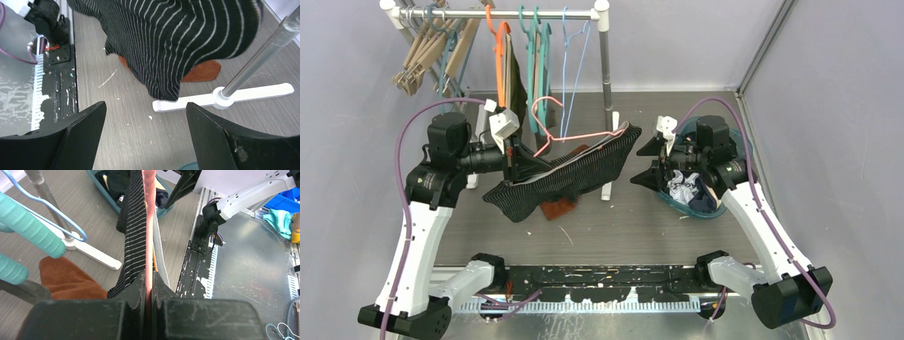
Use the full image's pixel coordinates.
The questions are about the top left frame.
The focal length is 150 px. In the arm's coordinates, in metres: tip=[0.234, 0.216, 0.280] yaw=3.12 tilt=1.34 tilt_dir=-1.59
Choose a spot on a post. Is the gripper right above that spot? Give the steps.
Post: at (254, 60)
Going straight down, the gripper lands at: (148, 140)
Gap right in the image ≈ 0.184 m
Gap up in the image ≈ 0.105 m
Image right, in the arm's axes = (cos(yaw), sin(yaw)) = (cos(3.12), sin(3.12)) = (-1.000, 0.022)
Image up, in the arm's axes = (-sin(yaw), cos(yaw)) = (-0.022, -1.000)
Move = gap right * image right + gap up * image up = 0.184 * (-1.000, 0.022) + 0.105 * (-0.022, -1.000) = (-0.186, -0.101) m
New position = tip + move = (0.234, 0.216) + (-0.186, -0.101) = (0.048, 0.115) m
Length of the move = sqrt((-0.186)^2 + (-0.101)^2) = 0.212 m
Lined up (within 0.02 m)? 0.212 >= 0.02, so no
